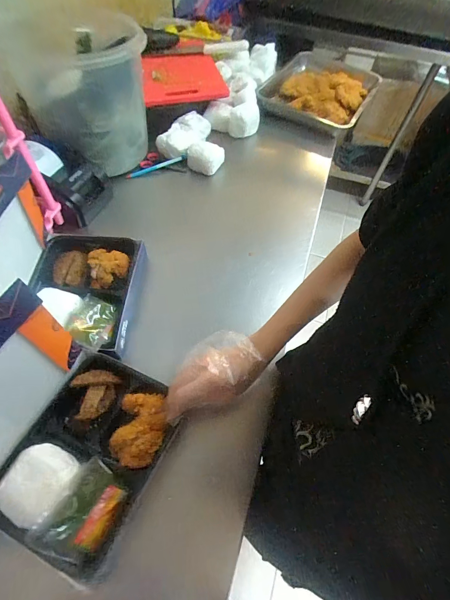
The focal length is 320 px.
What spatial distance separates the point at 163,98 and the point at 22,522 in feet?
2.757

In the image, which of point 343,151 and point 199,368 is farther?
point 343,151

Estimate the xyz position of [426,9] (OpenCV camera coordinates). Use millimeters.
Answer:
(690, -993, 1088)

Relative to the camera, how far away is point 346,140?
1.756 metres

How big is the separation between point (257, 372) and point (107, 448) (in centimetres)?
21.4

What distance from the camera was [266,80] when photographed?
0.926 meters

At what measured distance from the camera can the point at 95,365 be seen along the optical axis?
45.1 cm

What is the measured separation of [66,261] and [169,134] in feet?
1.329

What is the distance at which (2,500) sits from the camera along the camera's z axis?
1.154ft

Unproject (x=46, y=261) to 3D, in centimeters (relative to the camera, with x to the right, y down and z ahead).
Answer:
(-30.4, -6.5, 54.1)

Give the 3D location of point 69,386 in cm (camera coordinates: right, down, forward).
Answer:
(-21.2, 11.8, 42.9)

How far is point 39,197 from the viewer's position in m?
0.546

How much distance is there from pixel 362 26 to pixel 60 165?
42.33 inches

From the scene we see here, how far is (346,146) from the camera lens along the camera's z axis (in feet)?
5.779

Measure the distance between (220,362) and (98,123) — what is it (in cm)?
54.0

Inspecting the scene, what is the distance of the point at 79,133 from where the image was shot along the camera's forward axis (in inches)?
25.20

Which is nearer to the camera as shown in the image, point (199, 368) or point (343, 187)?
point (199, 368)

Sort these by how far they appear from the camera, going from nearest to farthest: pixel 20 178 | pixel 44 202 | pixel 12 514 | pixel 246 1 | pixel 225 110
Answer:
pixel 12 514
pixel 20 178
pixel 44 202
pixel 225 110
pixel 246 1

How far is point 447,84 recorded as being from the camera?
1429mm

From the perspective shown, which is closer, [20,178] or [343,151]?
[20,178]

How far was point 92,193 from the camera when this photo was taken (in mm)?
635

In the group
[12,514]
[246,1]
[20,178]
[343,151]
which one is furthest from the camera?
[343,151]

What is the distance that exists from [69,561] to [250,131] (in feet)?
3.016
